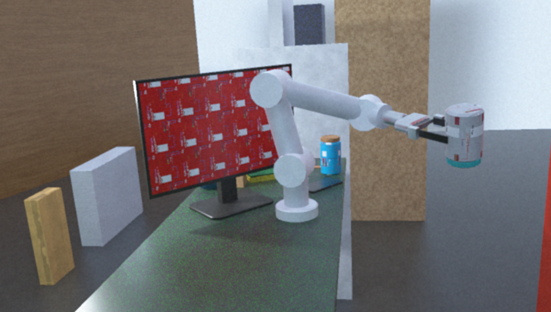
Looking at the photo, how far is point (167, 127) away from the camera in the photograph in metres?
1.35

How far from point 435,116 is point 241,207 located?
598 mm

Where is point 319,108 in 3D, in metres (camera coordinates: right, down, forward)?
(0.120, -0.128, 1.367)

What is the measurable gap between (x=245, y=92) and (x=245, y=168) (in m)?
0.23

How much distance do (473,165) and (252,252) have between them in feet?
1.86

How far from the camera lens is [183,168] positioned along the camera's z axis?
4.576 feet

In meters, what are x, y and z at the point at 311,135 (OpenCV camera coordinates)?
(0.162, -0.093, 2.278)

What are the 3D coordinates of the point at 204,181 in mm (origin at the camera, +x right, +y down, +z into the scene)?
(-206, 75, 1444)

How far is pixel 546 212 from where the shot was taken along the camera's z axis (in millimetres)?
1951

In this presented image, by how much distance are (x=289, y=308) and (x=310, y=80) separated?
1428mm

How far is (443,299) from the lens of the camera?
240.6 centimetres

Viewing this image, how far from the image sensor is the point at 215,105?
1.43 metres

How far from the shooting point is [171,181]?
4.525 feet

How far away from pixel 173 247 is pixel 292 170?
14.24 inches

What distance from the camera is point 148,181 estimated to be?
1.34 m

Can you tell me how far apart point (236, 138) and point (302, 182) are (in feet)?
0.91

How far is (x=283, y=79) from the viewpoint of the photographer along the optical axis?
1.31m

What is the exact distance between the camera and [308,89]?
1.34 metres
